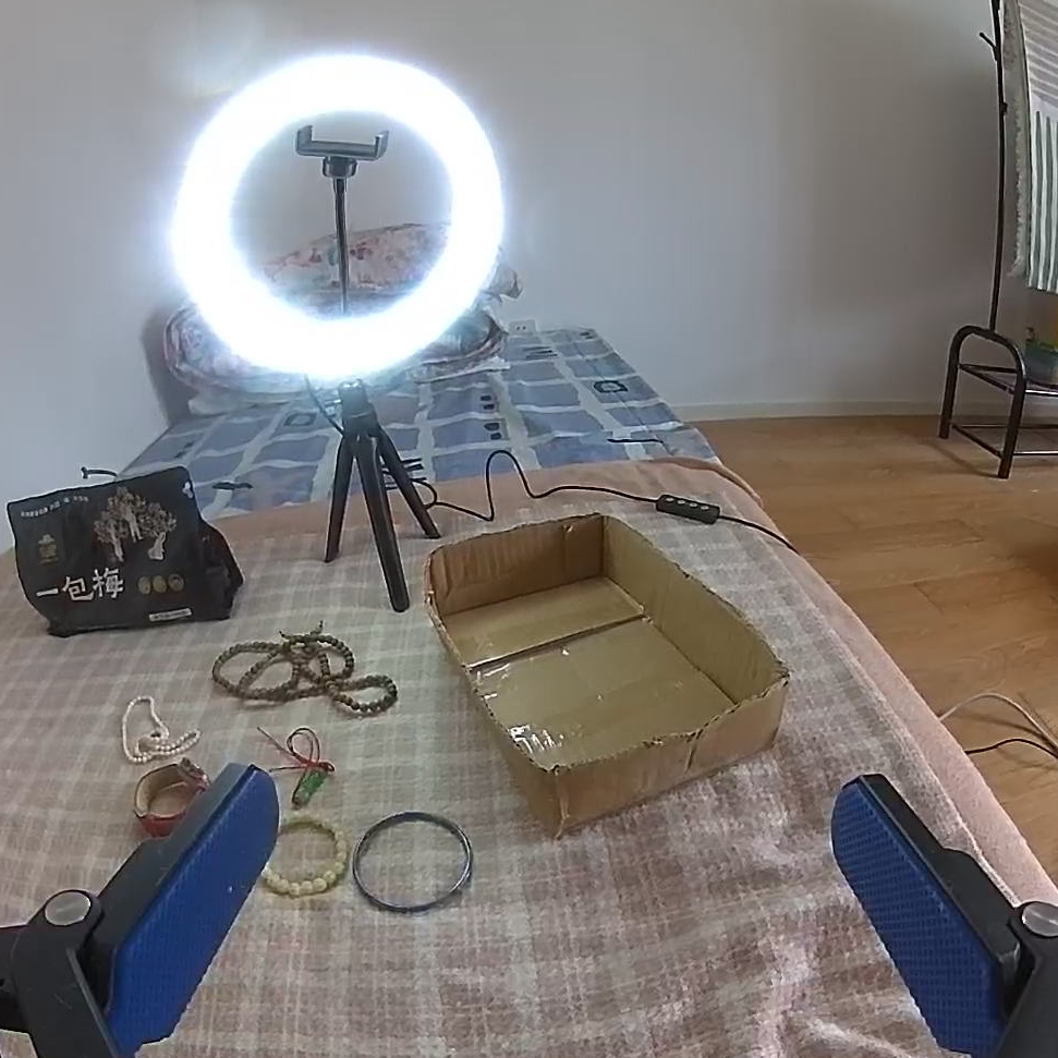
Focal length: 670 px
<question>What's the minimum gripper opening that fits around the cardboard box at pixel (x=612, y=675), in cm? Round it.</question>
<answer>18 centimetres</answer>
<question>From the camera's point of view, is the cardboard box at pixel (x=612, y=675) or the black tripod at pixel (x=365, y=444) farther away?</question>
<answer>The black tripod</answer>
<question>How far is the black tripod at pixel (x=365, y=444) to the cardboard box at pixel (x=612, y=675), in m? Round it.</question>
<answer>0.30 metres</answer>
